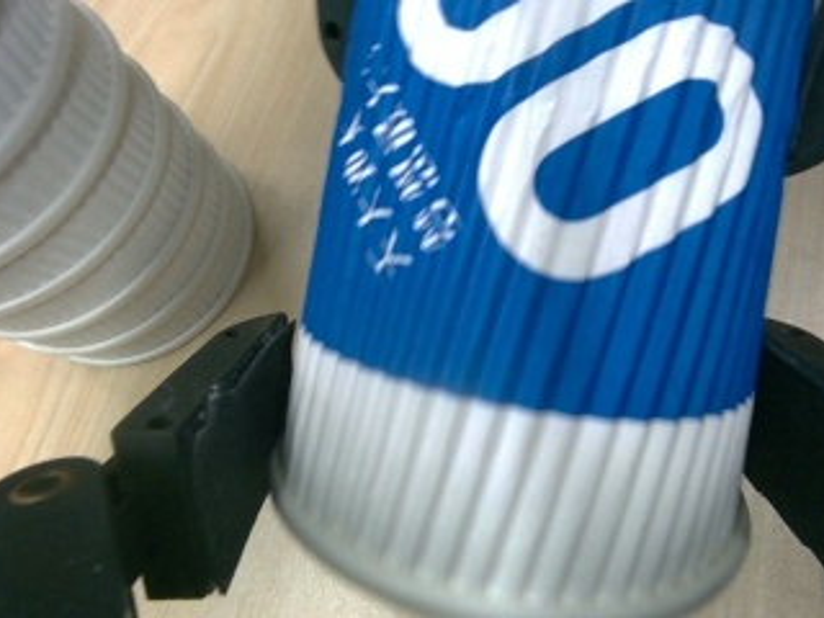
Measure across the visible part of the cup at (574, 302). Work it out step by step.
Actual size: about 5.1 cm
Endpoints: (309, 271), (759, 325)
Size in the image = sqrt((759 - 309)^2 + (325 - 271)^2) = 453 px
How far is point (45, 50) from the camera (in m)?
0.101
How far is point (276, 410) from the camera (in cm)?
8.5
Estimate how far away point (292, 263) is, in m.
0.171
